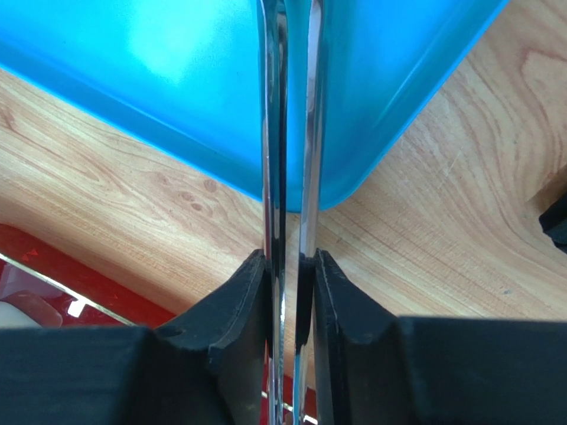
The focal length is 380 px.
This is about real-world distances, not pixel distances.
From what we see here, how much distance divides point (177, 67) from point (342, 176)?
63 millimetres

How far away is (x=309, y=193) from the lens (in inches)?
4.89

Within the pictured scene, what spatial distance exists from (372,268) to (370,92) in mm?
70

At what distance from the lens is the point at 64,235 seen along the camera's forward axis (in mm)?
165

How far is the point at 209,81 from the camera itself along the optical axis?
0.391 ft

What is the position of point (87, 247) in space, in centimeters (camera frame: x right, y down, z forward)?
(-8.5, 1.5, 16.7)

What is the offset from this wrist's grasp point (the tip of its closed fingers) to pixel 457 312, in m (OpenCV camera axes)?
(0.071, 0.025, 0.008)

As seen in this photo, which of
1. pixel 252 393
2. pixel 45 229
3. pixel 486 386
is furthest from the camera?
pixel 45 229

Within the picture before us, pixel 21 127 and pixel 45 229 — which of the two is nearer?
pixel 21 127

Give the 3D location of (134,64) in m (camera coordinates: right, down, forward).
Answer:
(-0.047, -0.047, 0.120)

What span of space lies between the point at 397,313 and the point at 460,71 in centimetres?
9.9

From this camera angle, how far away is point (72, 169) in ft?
0.48

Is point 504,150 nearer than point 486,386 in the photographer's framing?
No

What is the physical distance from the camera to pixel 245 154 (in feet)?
0.43

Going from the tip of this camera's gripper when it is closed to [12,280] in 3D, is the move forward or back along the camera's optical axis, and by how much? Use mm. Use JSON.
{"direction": "forward", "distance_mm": 30}

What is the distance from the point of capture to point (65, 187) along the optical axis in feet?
0.50

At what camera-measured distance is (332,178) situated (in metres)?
0.13

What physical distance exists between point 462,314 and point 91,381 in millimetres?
158

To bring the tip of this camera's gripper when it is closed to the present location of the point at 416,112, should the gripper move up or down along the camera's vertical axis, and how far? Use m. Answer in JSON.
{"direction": "up", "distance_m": 0.045}

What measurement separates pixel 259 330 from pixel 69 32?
0.11 meters

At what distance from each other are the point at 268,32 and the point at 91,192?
9.5 cm

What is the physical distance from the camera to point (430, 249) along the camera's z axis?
144 millimetres

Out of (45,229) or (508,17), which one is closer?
(508,17)

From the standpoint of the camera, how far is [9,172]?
0.15 metres

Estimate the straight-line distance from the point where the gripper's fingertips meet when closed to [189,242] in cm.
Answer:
4.1

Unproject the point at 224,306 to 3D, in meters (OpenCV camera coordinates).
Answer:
(-0.013, 0.021, 0.086)

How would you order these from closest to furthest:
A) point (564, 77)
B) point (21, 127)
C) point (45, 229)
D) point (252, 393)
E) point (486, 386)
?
point (486, 386)
point (252, 393)
point (564, 77)
point (21, 127)
point (45, 229)
